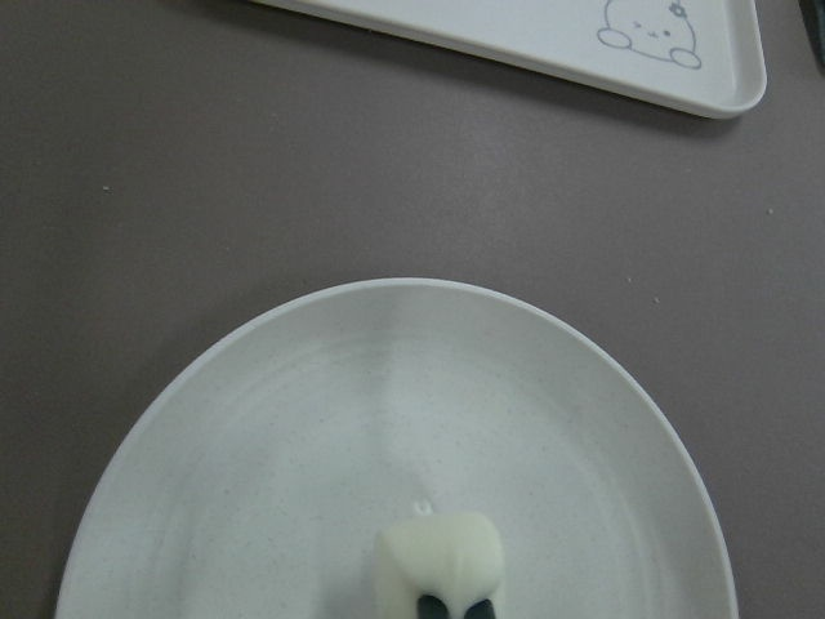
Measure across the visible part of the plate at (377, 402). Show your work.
Actual size: about 17.8 cm
Edge pixels: (119, 448), (683, 448)
Size in the image = 683 - 119 = 564 px
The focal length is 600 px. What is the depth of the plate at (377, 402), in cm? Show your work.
Depth = focal length * actual size / size in the image = 600 * 17.8 / 564 = 18.9 cm
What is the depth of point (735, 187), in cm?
29.2
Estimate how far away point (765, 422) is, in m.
0.25
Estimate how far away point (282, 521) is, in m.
0.19
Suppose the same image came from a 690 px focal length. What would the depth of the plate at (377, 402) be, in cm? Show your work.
Depth = focal length * actual size / size in the image = 690 * 17.8 / 564 = 21.8 cm
